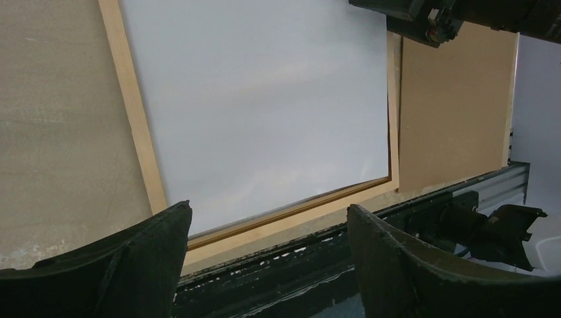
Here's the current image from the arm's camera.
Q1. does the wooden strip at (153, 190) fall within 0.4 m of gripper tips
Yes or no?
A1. yes

